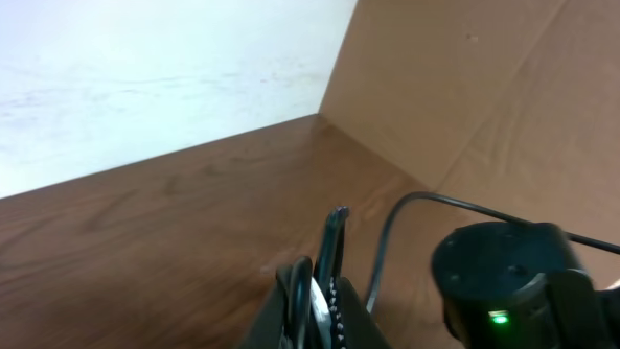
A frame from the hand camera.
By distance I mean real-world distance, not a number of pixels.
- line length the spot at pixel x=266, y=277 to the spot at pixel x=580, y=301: 42.0 centimeters
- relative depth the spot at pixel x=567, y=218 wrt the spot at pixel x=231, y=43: 9.7 centimeters
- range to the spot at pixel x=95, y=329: 37.6 centimeters
